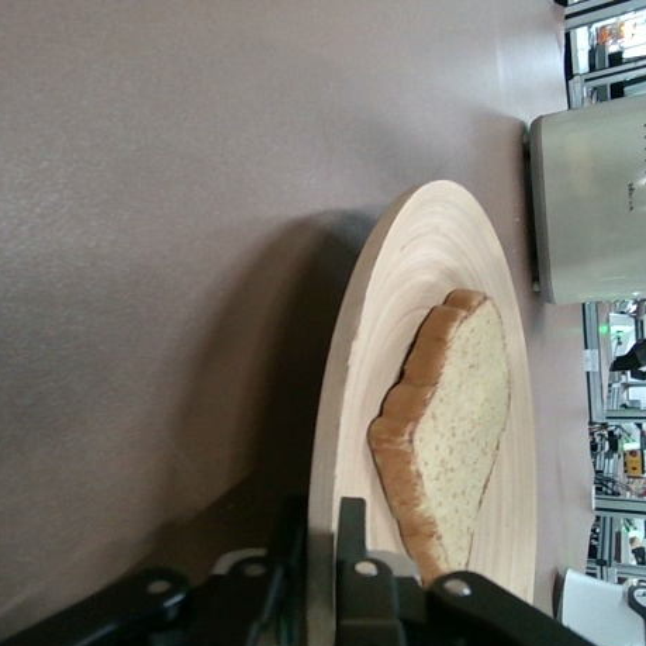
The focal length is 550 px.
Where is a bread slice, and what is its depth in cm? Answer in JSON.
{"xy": [434, 435], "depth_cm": 24.4}
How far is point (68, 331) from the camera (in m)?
0.127
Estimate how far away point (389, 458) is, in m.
0.227
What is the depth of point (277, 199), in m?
0.205
